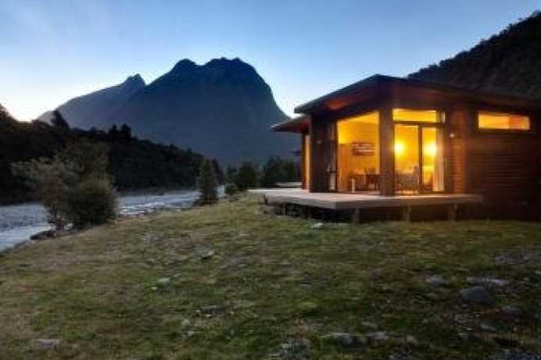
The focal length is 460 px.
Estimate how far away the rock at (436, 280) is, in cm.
698.0
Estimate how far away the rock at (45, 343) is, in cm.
573.4
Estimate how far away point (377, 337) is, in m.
5.291
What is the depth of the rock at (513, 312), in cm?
602.0
